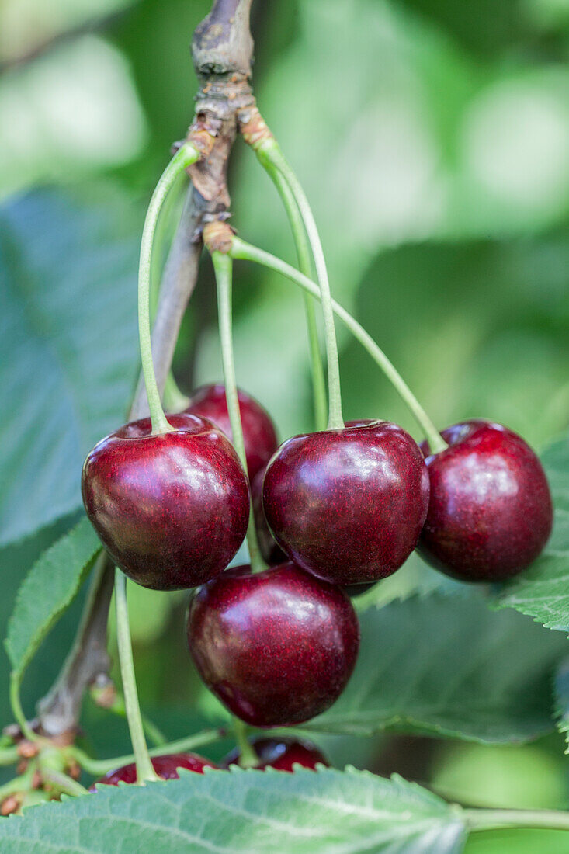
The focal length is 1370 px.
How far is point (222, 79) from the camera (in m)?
0.21
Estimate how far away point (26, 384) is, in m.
0.27
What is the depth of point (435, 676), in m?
0.25
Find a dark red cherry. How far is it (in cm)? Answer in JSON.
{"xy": [167, 501], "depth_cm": 19.2}
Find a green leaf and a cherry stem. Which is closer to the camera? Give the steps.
Green leaf: pixel (449, 672), depth ≈ 25.2 cm
Cherry stem: pixel (231, 387), depth ≈ 20.7 cm
Compare the depths: 20.7 < 25.2
Closer to the camera: cherry stem
